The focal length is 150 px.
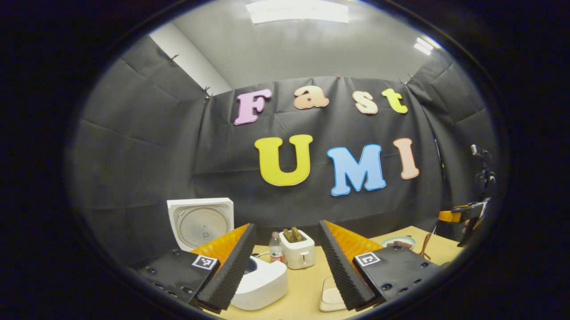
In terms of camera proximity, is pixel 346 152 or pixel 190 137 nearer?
pixel 346 152

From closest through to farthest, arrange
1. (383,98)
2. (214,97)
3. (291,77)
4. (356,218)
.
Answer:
(356,218) → (383,98) → (214,97) → (291,77)

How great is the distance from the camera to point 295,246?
0.52m

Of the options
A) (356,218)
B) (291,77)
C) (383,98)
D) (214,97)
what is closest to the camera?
(356,218)

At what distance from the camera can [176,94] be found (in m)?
0.71

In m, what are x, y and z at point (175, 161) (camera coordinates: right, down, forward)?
(-0.744, -0.005, 0.757)

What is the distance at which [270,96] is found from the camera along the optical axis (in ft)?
3.30

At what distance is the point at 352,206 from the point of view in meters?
0.73

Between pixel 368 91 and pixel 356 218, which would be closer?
pixel 356 218

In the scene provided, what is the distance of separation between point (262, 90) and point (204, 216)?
3.608 feet

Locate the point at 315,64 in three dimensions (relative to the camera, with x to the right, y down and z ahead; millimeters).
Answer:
(500, -1856, 1802)

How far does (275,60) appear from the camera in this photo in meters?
1.77

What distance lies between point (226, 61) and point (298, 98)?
1.95 metres

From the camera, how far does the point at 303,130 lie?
875 mm

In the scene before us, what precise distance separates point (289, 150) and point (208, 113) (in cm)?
86.3

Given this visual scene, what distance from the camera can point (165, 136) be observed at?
26.27 inches

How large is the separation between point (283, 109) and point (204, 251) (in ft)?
3.29

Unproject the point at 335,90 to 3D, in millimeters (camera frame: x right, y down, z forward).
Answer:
(386, -627, 910)

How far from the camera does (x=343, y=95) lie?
88.4 cm

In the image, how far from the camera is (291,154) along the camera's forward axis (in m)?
0.85

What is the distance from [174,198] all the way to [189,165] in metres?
0.31

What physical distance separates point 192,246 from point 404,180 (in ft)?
3.96

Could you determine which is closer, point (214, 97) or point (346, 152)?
point (346, 152)
